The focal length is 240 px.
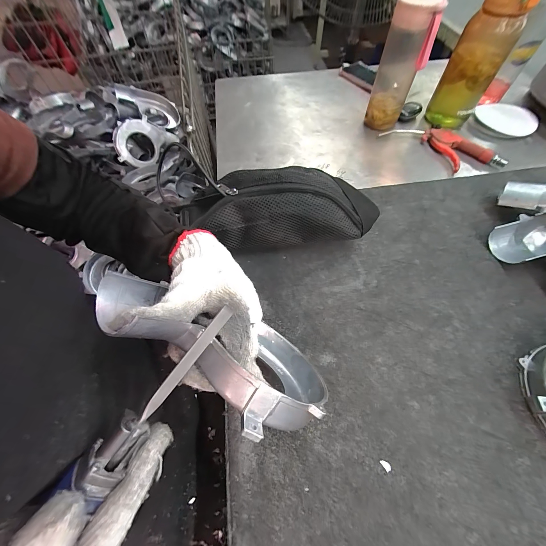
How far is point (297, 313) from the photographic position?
32.9 cm

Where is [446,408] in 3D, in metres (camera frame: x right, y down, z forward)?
(0.192, 0.150, 0.270)

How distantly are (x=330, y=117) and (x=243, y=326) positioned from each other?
22.67 inches

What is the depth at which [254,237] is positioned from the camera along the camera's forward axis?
35.7cm

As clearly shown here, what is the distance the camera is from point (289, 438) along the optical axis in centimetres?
25.8

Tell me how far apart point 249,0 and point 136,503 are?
219.3 centimetres

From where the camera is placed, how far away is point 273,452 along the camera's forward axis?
252mm

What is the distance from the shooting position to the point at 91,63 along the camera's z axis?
142.2cm

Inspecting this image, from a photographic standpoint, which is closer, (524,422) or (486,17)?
(524,422)

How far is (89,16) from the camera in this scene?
4.338 ft

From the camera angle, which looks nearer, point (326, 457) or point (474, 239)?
point (326, 457)

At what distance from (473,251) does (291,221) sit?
0.935ft

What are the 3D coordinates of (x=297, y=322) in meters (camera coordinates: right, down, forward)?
(0.032, 0.066, 0.323)

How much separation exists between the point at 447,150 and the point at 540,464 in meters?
0.501

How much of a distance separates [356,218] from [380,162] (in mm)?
221

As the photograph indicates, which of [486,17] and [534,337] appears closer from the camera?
[534,337]

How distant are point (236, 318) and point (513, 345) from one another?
0.349 meters

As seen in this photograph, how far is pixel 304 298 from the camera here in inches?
13.41

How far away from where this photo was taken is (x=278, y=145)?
519mm

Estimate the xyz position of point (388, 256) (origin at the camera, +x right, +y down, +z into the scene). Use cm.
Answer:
(17.6, -2.5, 37.0)

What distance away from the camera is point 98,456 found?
0.154 meters

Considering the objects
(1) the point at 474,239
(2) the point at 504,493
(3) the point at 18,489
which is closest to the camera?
(3) the point at 18,489

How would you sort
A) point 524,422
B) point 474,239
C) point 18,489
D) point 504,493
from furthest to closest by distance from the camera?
point 474,239 → point 524,422 → point 504,493 → point 18,489
